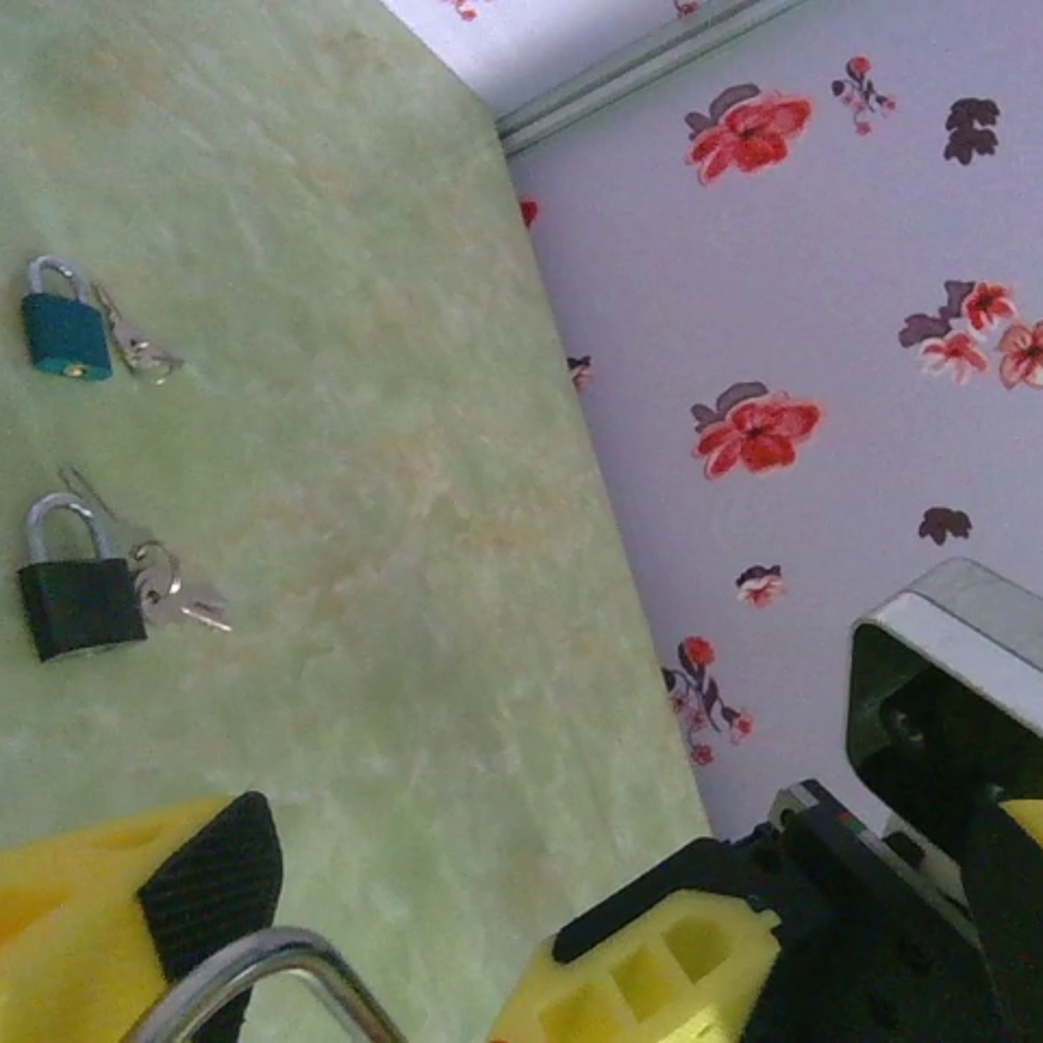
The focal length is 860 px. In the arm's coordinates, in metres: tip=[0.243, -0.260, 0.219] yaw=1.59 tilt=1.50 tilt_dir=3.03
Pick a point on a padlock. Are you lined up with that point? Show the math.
Padlock: at (81, 602)
Where the gripper would land if lowered vertically: left of the image
Gap right in the image ≈ 0.007 m
Gap up in the image ≈ 0.125 m
Image right, in the arm's axes = (cos(yaw), sin(yaw)) = (cos(1.59), sin(1.59)) = (-0.019, 1.000)
Image up, in the arm's axes = (-sin(yaw), cos(yaw)) = (-1.000, -0.019)
Move = gap right × image right + gap up × image up = 0.007 × (-0.019, 1.000) + 0.125 × (-1.000, -0.019) = (-0.125, 0.005) m
Goal = tip + move = (0.243, -0.260) + (-0.125, 0.005) = (0.118, -0.255) m
Length of the move = √((-0.125)² + 0.005²) = 0.125 m
Lined up (within 0.02 m)? 0.125 ≥ 0.02, so no
